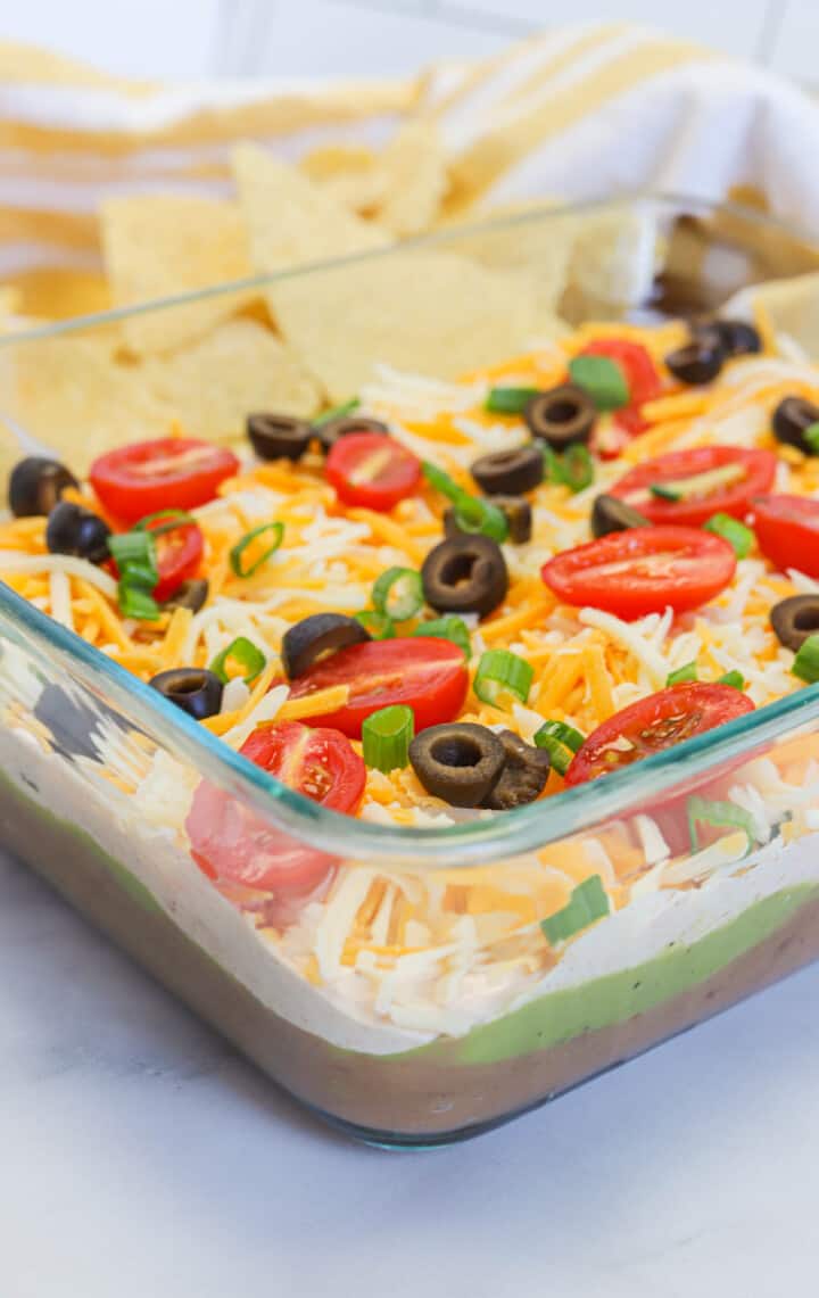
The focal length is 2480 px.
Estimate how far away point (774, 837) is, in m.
0.374
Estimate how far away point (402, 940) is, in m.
0.349
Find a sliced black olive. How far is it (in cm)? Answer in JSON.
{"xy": [458, 762], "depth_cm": 38.2}
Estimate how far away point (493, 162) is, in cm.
62.1
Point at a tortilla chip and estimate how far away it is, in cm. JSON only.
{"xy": [404, 316], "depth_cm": 54.6}
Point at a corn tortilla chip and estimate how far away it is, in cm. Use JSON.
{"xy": [173, 263], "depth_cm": 57.5}
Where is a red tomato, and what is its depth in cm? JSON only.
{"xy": [644, 571], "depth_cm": 43.3}
